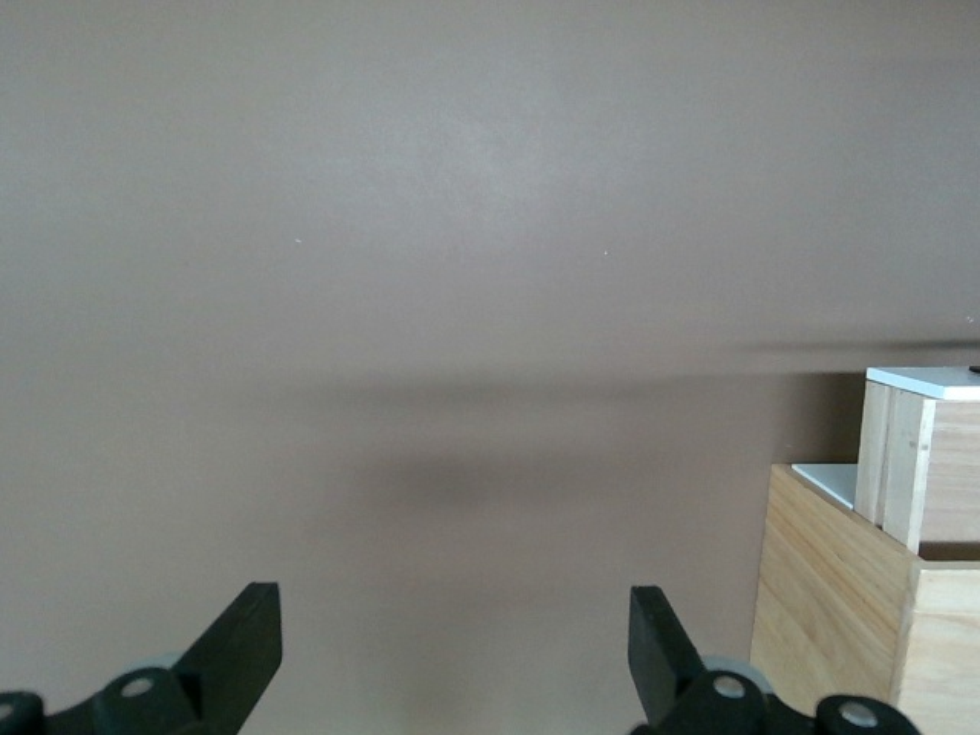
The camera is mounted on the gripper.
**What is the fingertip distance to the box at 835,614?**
17.5 inches

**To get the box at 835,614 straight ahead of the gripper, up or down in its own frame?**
down

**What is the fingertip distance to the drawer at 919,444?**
15.1 inches

